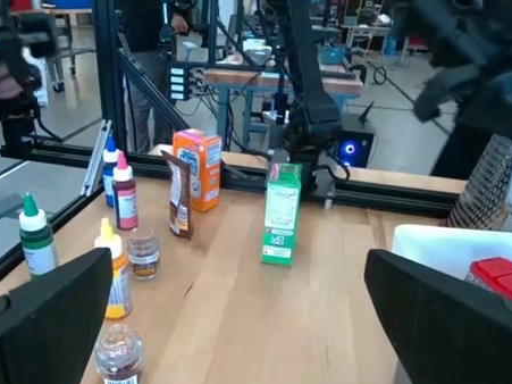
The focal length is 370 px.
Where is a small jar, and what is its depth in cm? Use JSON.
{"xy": [117, 350], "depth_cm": 30.3}
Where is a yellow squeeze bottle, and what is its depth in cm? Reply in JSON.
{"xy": [123, 310], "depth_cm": 40.4}
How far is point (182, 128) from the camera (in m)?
0.671
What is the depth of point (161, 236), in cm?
55.3
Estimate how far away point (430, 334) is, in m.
0.080
